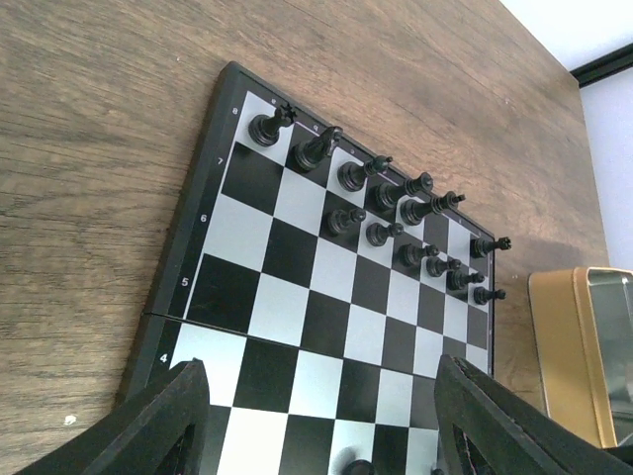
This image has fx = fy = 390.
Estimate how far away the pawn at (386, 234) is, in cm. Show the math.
True size ≈ 2.3 cm
Edge pixels: (366, 234), (401, 234)
Apparent size = 401 − 366 = 35 px
Distance = focal length × true size ÷ apparent size = 390 × 2.3 ÷ 35 = 25.6 cm
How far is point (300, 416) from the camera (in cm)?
19.8
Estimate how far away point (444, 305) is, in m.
0.29
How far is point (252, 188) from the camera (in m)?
0.21
